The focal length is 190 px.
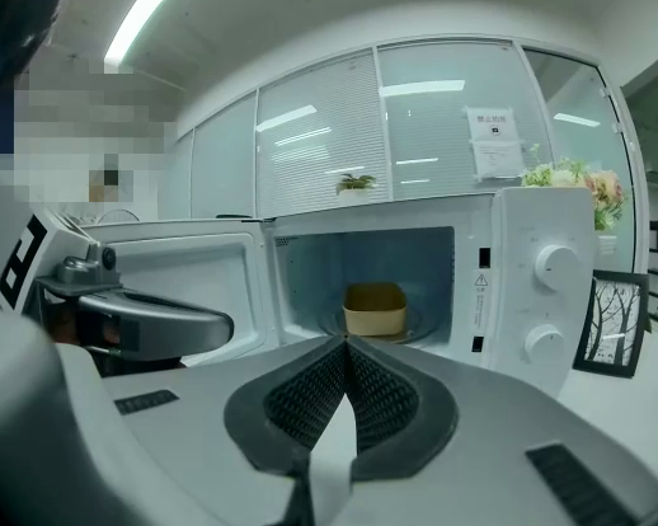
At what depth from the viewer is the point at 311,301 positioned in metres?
0.439

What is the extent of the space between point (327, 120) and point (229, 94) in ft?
4.410

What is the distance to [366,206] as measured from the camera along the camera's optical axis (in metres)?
0.227

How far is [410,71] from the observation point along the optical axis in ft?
2.797

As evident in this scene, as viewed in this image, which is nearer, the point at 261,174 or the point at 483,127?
the point at 483,127

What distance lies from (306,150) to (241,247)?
123.2 cm

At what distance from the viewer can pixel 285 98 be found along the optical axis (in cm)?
125.0

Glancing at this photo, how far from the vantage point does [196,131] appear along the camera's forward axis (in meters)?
1.775

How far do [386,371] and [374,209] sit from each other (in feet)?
0.621

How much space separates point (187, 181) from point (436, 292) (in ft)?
8.762

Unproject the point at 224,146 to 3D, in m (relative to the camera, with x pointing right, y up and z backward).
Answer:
(-1.067, 1.120, -1.590)

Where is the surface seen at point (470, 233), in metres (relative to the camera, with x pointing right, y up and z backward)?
(0.150, 0.029, -0.170)

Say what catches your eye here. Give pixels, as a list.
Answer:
- tan rectangular food container [375, 310]

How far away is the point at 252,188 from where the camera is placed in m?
1.494

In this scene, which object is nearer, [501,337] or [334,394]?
[334,394]

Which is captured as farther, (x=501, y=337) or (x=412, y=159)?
(x=412, y=159)

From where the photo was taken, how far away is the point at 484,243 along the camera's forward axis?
163 millimetres

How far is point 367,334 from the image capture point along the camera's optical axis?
30.1cm
